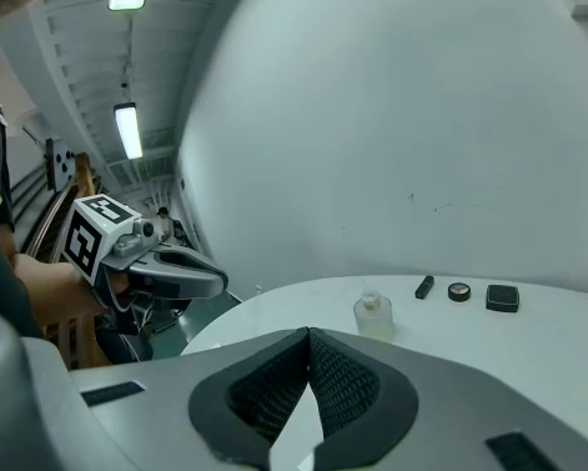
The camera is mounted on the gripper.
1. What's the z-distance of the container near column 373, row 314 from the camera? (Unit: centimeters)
28
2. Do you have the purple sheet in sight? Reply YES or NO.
NO
